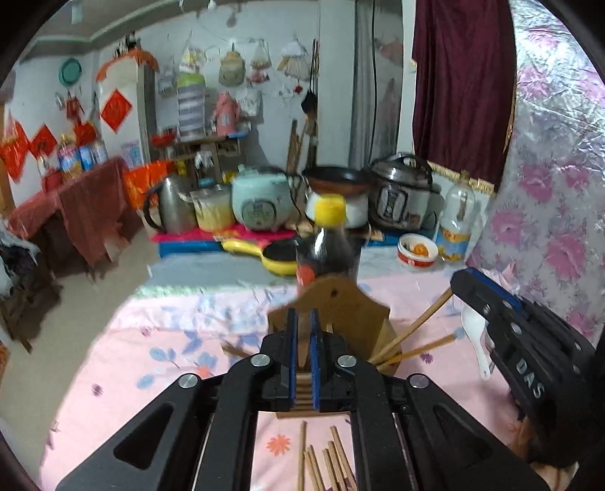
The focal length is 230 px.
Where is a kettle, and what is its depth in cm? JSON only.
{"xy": [177, 213], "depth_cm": 77.4}
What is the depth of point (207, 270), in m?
0.624
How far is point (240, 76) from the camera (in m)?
1.581
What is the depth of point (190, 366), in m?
0.331
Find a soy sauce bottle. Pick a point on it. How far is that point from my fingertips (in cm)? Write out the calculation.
Where the fingertips would meet: at (303, 317), depth ~ 13.1 cm
Soy sauce bottle: at (326, 253), depth ~ 24.6 cm
Ahead = object depth - fingertip depth = 24.6 - 13.1 = 11.5 cm
Right of the fingertips ~ 2.4 cm
Down from the fingertips ~ -3.9 cm
Total distance = sqrt(ahead**2 + right**2 + down**2) = sqrt(11.5**2 + 2.4**2 + (-3.9)**2) = 12.4 cm
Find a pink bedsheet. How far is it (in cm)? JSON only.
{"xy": [154, 340], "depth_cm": 37.0}
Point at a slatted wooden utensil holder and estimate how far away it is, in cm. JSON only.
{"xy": [349, 314], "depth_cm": 25.8}
